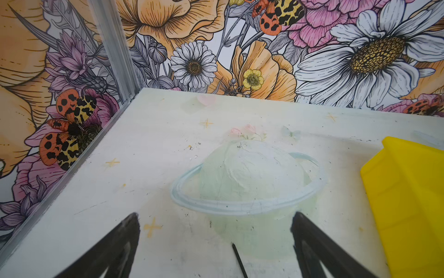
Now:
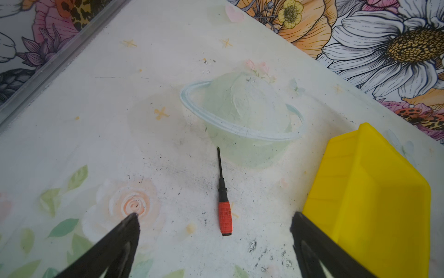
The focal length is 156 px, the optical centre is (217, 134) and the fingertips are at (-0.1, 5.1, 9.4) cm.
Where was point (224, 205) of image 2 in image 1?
out of view
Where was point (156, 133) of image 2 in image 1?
[148, 258]
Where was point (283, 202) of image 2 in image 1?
out of view
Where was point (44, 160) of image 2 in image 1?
out of view
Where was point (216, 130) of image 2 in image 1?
[224, 219]
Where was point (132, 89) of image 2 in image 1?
[116, 210]
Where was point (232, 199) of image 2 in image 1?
out of view
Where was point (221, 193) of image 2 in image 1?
out of view
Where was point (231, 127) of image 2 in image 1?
[239, 207]
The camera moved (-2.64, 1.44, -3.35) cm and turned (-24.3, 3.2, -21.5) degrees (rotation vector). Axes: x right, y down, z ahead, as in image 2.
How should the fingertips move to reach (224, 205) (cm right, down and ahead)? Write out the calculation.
In image 1: out of view, so can't triangulate
Depth ~ 23.2 cm
Right of the camera ~ 1.1 cm
Down from the camera ~ 9.9 cm
From the fingertips = (right, down, depth) - fingertips = (1.1, 9.9, 23.2) - (-0.1, 5.1, 9.4) = (1.2, 4.8, 13.8) cm
Between the fingers? no
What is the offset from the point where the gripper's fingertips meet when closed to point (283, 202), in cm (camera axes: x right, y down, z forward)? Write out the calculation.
In image 1: out of view, so can't triangulate
Depth ~ 27.9 cm
Right of the camera ~ 11.8 cm
Down from the camera ~ 11.4 cm
From the fingertips = (right, down, depth) - fingertips = (11.8, 11.4, 27.9) - (-0.1, 5.1, 9.4) = (11.9, 6.3, 18.5) cm
Between the fingers? no
